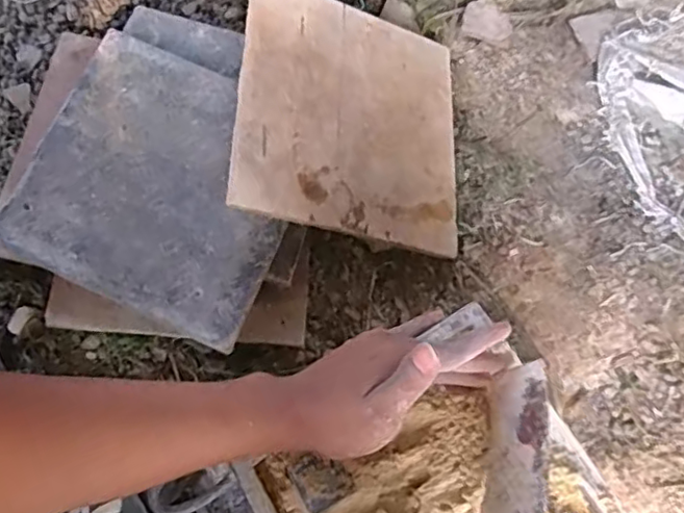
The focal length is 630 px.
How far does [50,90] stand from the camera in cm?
60.5

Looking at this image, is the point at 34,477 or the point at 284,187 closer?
the point at 34,477

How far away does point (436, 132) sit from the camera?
676 millimetres

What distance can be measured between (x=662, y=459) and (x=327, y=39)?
1.645 ft

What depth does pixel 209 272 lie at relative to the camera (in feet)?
1.846

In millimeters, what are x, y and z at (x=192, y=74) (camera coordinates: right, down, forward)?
(-152, -185, 605)

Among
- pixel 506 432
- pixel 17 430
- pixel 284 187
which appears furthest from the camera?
pixel 284 187

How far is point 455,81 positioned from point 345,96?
0.176 m

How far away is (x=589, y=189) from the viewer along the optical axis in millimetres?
718

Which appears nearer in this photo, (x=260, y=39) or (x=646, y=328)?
(x=260, y=39)

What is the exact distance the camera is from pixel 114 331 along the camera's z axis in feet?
1.927

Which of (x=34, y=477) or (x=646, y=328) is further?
(x=646, y=328)

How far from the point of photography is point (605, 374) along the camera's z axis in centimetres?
67.1

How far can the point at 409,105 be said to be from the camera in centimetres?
66.4

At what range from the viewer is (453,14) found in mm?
735

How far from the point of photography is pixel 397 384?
0.413 m

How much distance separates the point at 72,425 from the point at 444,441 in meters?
0.268

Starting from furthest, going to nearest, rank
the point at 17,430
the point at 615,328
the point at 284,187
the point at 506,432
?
the point at 615,328 > the point at 284,187 > the point at 506,432 > the point at 17,430

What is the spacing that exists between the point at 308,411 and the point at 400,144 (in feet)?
1.058

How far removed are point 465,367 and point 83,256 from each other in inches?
13.09

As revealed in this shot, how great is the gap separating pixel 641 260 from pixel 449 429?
13.15 inches

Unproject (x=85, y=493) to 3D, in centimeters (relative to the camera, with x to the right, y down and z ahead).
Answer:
(-15.4, 14.2, 37.3)

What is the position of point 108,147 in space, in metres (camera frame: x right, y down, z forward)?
(-0.225, -0.105, 0.570)
